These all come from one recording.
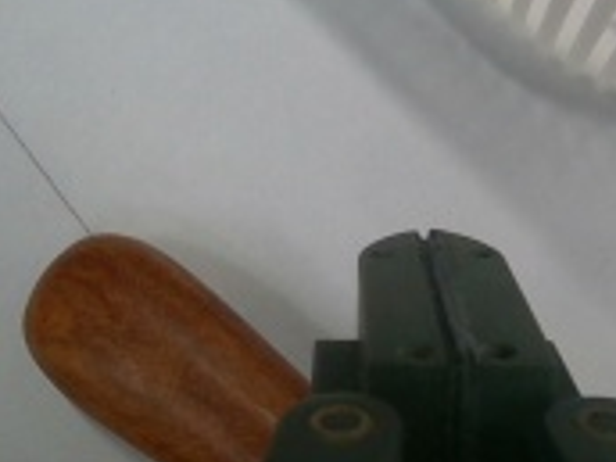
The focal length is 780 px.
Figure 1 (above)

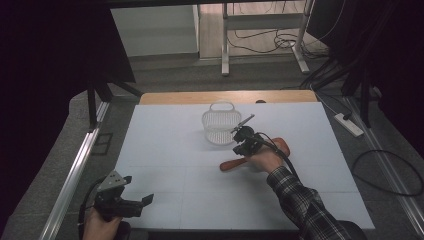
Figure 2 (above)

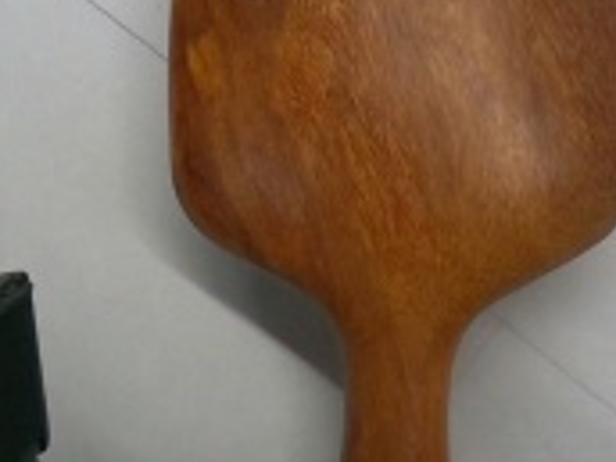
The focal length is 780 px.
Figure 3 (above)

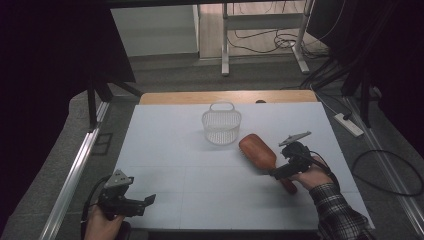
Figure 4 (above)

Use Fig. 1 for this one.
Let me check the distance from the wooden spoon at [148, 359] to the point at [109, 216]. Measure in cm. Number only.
3.9
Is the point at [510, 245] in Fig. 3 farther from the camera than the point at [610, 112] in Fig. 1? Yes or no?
no
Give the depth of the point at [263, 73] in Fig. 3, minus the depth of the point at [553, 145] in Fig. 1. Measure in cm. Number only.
-2.1
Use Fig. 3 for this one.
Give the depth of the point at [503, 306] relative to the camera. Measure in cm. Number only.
15.6
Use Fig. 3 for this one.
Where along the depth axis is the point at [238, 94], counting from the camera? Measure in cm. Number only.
13.3
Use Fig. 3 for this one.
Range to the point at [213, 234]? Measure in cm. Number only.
13.3
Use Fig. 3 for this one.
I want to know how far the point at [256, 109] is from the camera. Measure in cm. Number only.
13.2
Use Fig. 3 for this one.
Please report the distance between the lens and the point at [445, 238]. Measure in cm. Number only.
12.5
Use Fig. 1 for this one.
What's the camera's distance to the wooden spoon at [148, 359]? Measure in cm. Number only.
13.2
